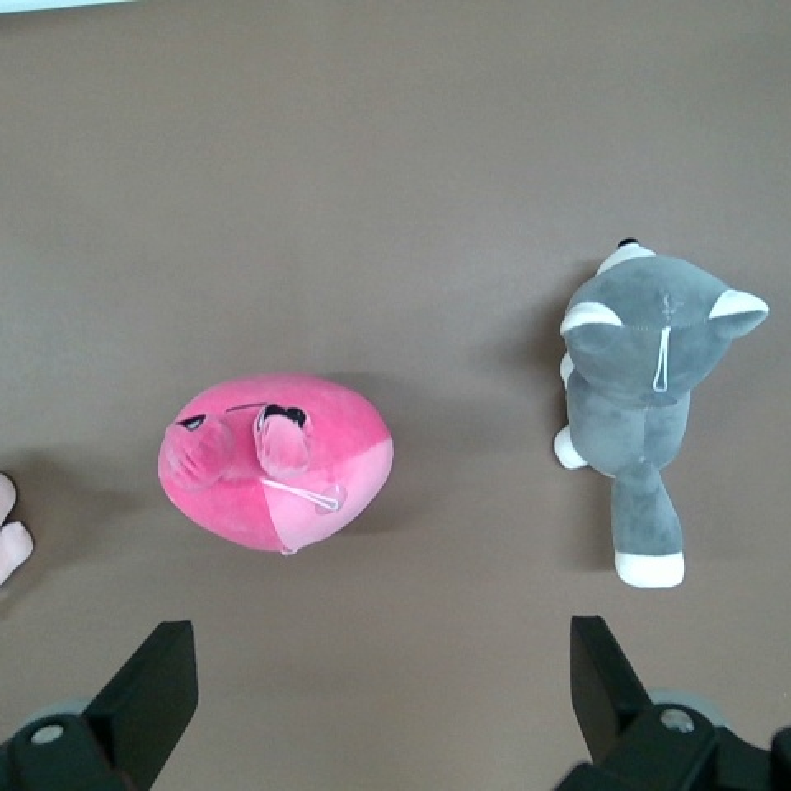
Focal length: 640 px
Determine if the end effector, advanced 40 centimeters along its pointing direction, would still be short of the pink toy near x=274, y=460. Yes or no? No.
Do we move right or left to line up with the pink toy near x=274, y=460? Left.
